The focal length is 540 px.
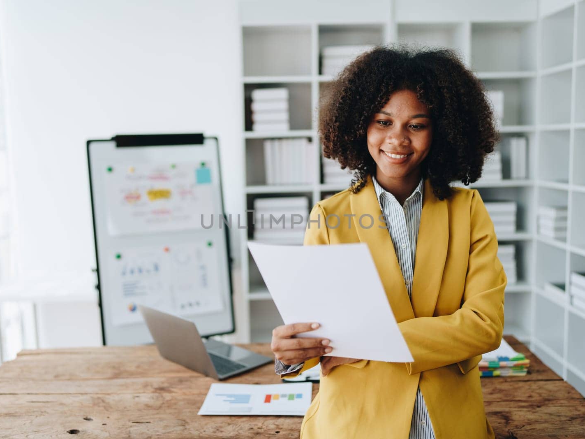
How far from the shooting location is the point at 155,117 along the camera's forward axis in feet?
11.0

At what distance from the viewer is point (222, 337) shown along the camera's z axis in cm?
339

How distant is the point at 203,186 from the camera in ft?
8.03

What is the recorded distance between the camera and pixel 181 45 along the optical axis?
3332 mm

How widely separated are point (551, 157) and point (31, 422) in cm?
298

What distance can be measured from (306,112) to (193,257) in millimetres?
1432

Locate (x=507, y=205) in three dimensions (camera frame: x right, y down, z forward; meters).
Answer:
(1.30, -0.08, 3.24)

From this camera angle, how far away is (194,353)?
5.61 feet

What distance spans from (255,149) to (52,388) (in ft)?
6.87

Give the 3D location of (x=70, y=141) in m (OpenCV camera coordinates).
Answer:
(-1.38, -0.48, 3.33)

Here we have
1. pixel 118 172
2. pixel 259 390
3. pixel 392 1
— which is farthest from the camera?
pixel 392 1

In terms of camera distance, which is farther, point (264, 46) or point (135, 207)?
point (264, 46)

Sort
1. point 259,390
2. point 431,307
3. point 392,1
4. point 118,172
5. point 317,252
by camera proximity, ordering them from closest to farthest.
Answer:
1. point 317,252
2. point 431,307
3. point 259,390
4. point 118,172
5. point 392,1

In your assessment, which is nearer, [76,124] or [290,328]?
[290,328]

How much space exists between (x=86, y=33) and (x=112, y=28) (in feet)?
0.53

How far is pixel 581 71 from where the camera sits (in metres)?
2.77

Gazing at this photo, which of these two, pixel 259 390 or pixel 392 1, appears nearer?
pixel 259 390

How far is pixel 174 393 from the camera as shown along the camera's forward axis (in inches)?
63.1

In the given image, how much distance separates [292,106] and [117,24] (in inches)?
46.7

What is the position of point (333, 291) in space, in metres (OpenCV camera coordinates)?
(0.07, 0.13, 0.97)

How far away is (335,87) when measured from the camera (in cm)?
130

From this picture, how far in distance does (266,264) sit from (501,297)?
20.3 inches

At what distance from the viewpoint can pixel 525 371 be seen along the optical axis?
164cm
